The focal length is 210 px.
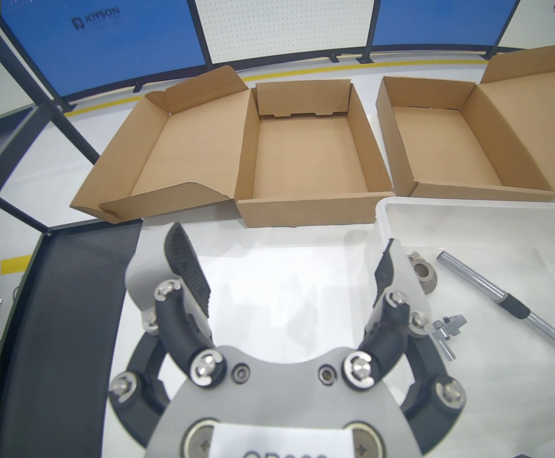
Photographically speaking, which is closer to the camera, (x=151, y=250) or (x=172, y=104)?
(x=151, y=250)

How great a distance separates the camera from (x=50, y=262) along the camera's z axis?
1.180 feet

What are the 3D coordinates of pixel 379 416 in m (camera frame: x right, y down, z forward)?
(0.028, 0.049, 0.051)

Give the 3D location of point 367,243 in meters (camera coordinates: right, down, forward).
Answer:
(0.138, 0.019, 0.298)

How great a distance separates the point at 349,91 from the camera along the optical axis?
417 millimetres

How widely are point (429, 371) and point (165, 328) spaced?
95 mm

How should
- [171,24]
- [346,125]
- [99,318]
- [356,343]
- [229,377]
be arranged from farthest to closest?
[171,24] > [346,125] > [99,318] > [356,343] > [229,377]

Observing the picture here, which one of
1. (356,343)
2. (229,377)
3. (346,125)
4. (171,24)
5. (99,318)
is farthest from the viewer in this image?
(171,24)

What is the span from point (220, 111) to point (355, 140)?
10.57 inches

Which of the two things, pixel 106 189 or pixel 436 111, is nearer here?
pixel 106 189

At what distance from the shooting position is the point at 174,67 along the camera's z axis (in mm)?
1385

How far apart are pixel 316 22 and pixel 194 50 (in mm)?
831

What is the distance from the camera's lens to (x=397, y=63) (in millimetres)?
1379

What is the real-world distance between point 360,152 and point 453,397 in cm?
38.3

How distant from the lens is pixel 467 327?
23.8cm

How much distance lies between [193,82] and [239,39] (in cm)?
133.1

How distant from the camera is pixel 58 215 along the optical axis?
0.76 metres

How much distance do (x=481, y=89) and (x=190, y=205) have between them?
0.60 metres

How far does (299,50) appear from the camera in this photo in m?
1.42

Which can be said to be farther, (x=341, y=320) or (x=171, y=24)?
(x=171, y=24)

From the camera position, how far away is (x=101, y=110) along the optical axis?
129.7cm

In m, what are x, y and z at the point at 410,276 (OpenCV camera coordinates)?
(0.063, 0.021, 0.092)

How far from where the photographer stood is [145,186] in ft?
1.16
